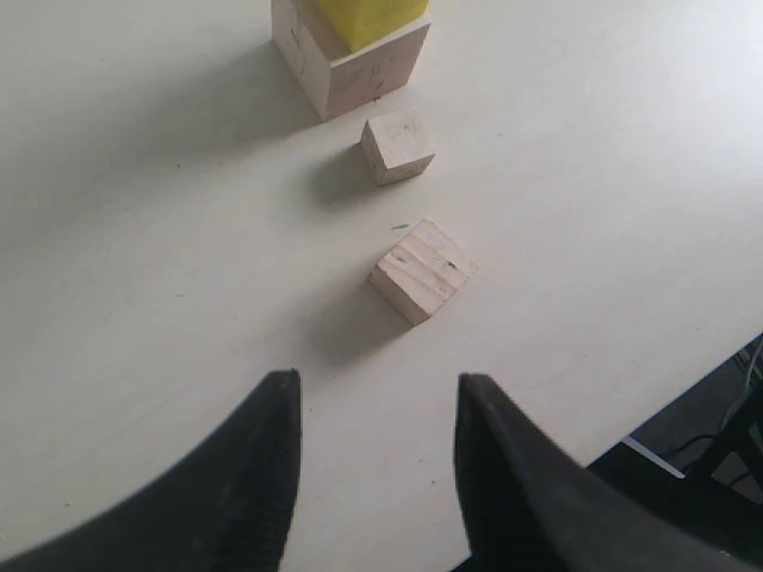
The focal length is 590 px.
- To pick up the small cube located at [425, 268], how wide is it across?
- approximately 61 millimetres
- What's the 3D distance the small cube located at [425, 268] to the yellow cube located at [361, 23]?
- approximately 157 millimetres
